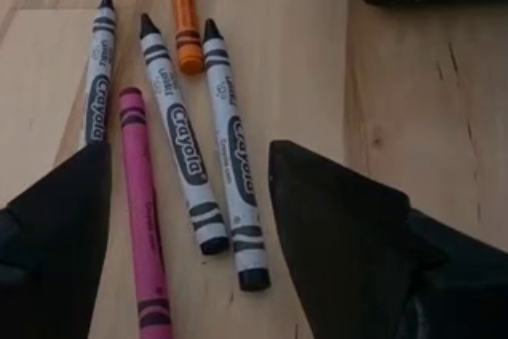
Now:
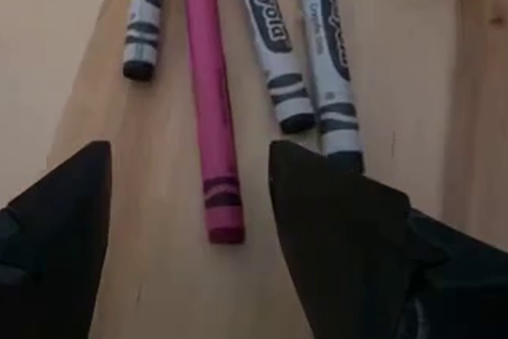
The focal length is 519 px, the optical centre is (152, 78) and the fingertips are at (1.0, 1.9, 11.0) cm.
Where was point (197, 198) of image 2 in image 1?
[134, 320]
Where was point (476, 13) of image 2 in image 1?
[360, 137]
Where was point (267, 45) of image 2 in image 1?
[186, 179]
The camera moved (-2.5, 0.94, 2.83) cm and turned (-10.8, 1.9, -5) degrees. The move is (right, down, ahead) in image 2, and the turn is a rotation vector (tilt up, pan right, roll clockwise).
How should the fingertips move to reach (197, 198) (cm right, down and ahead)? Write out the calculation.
Same point in image 1: (134, 320)
Lens distortion: small
Without the rotation = (134, 320) rotated by (10.8, -1.9, 5) degrees = (103, 207)
Parallax in x = 103 - 197 = -94 px
Pixels from centre = 103 - 152 = -49 px
Depth = (focal length · move right - pixels from centre · move ahead) / parallax = (519 · (-2.5) - (-49) · 2.83) / (-94) = (-1297.5 - (-138.67)) / (-94) = -1158.83 / (-94) = 12.3 cm
Right of the camera = (x - centre x) · depth / focal length = (197 - 152) · 12.3 / 519 = 1.1 cm
Down from the camera = (y - centre y) · depth / focal length = (198 - 78) · 12.3 / 519 = 2.8 cm
From the fingertips = (right, down, depth) - fingertips = (1.1, 2.8, 12.3) - (1.0, 1.9, 11.0) = (0.1, 0.9, 1.3) cm
Between the fingers? maybe
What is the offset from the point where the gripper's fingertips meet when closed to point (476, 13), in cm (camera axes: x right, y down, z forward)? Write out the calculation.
Same point in image 1: (360, 137)
Lens distortion: small
Without the rotation = (360, 137) rotated by (10.8, -1.9, 5) degrees = (337, 56)
Parallax in x = 337 - 476 = -139 px
Pixels from centre = 337 - 152 = 185 px
Depth = (focal length · move right - pixels from centre · move ahead) / parallax = (519 · (-2.5) - 185 · 2.83) / (-139) = (-1297.5 - 523.55) / (-139) = -1821.05 / (-139) = 13.1 cm
Right of the camera = (x - centre x) · depth / focal length = (476 - 152) · 13.1 / 519 = 8.2 cm
Down from the camera = (y - centre y) · depth / focal length = (13 - 78) · 13.1 / 519 = -1.6 cm
From the fingertips = (right, down, depth) - fingertips = (8.2, -1.6, 13.1) - (1.0, 1.9, 11.0) = (7.2, -3.5, 2.1) cm
Between the fingers? no
